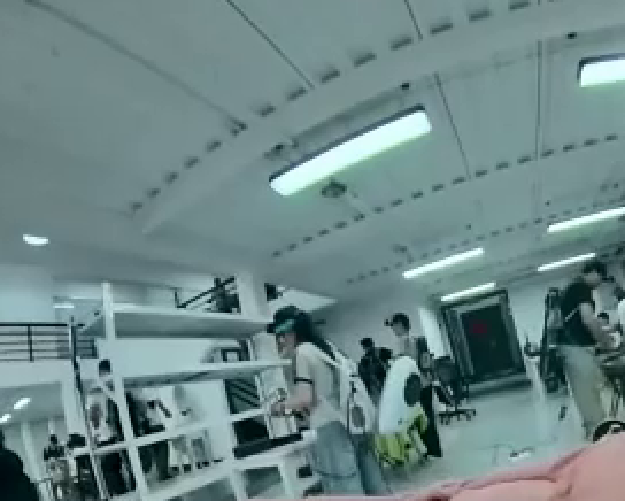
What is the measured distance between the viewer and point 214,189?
326.5 cm

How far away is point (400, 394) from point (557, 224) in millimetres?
4153

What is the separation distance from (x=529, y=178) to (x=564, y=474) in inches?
163.34

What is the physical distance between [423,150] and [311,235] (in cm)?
177.4

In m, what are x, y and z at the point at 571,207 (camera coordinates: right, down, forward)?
(3.621, -0.878, 4.339)

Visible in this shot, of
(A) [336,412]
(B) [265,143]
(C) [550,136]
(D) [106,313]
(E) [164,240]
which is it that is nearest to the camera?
(A) [336,412]

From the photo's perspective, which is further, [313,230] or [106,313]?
[313,230]

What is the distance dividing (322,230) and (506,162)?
2.203 metres

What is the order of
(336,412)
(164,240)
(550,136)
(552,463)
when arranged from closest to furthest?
(552,463), (336,412), (550,136), (164,240)

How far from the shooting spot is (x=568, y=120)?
272.8 centimetres

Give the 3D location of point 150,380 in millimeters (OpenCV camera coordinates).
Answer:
(-1221, 858, 2437)

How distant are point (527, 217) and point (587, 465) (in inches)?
204.82

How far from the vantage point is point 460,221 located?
4605mm

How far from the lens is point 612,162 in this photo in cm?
325.6

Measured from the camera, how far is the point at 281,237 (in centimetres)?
437.9

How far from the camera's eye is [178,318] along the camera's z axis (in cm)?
272.6

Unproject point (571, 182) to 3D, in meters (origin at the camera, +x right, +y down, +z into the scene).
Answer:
(3.079, -1.075, 3.734)

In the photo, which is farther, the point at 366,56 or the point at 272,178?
the point at 272,178

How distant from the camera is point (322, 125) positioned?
2752 mm

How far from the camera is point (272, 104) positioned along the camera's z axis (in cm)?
249.4

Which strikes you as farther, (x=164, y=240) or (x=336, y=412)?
(x=164, y=240)

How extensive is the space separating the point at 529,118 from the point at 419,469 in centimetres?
344.3

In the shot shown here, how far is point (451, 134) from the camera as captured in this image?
2956 mm
